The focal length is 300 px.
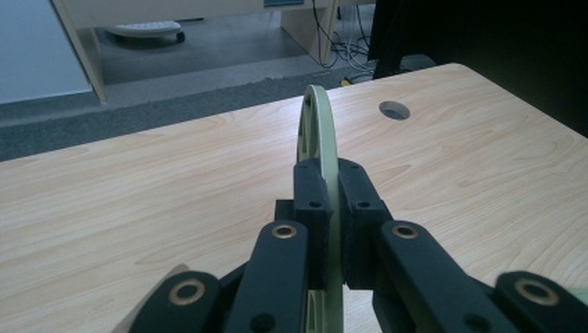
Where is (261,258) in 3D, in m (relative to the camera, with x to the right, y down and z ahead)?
(-0.007, 0.019, 0.063)

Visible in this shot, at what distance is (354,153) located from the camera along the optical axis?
1.293 feet

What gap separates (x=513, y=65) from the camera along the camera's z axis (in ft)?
3.451

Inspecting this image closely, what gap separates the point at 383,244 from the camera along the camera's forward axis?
0.234 ft

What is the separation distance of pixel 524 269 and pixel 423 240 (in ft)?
1.043

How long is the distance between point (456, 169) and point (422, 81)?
0.221 m

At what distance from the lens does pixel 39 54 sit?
44.27 inches

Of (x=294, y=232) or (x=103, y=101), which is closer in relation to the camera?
(x=294, y=232)

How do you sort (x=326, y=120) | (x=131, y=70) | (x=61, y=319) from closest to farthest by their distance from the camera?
(x=326, y=120)
(x=61, y=319)
(x=131, y=70)

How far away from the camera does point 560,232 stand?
33.5 centimetres

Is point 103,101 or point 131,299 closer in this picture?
point 131,299

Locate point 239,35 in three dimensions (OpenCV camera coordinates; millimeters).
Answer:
(-345, -822, 1878)

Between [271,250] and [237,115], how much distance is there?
379 mm

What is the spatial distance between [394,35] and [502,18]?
17.75 inches

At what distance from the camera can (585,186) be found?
39.0 cm

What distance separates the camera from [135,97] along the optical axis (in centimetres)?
135.4

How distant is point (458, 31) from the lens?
1.279 meters

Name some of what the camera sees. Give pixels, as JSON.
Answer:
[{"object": "plate", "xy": [318, 131]}]
